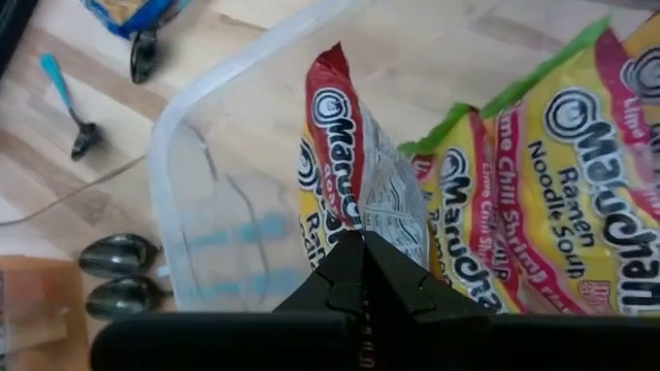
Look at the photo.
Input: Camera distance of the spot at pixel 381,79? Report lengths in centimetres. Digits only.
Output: 27.6
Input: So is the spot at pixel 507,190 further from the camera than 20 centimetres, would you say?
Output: no
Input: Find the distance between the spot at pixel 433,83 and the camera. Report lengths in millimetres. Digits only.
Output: 260
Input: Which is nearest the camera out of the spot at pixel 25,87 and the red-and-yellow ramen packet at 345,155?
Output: red-and-yellow ramen packet at 345,155
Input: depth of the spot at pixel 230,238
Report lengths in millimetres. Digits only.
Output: 298
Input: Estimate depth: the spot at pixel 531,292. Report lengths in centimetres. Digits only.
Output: 16.1
